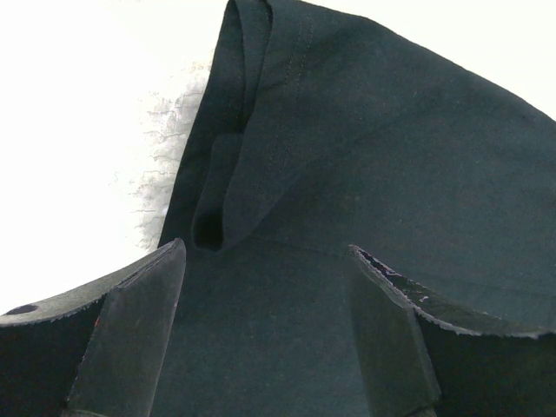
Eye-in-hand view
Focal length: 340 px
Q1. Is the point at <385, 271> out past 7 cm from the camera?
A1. Yes

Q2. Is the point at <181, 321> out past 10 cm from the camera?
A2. Yes

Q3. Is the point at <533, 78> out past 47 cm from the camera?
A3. No

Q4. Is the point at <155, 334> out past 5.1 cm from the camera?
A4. Yes

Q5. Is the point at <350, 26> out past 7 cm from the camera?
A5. Yes

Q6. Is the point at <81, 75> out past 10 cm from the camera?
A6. Yes

